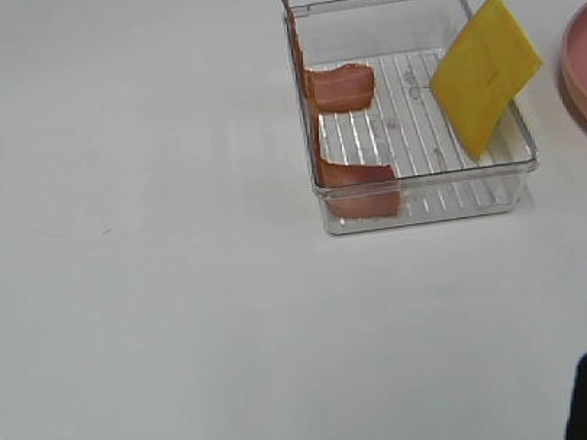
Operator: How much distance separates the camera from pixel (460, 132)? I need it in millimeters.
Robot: 494 mm
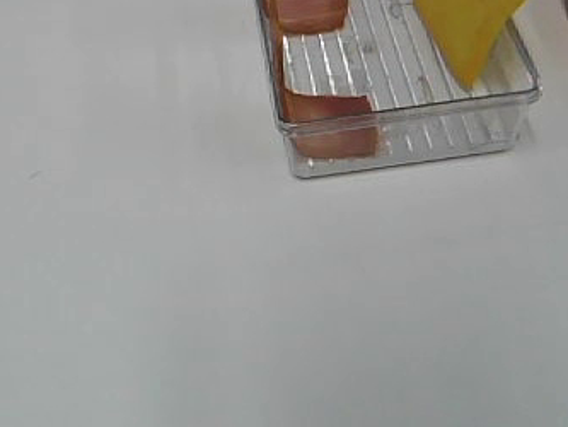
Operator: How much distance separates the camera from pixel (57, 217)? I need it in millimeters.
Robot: 448 mm
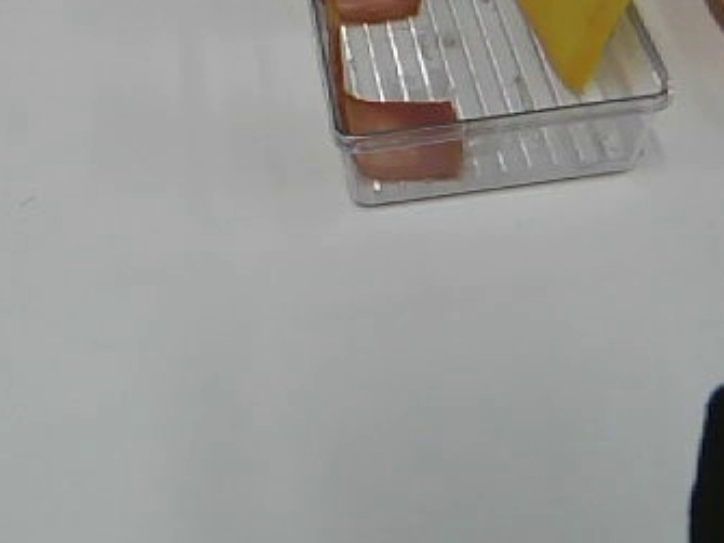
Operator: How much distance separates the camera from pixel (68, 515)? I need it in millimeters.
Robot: 379 mm
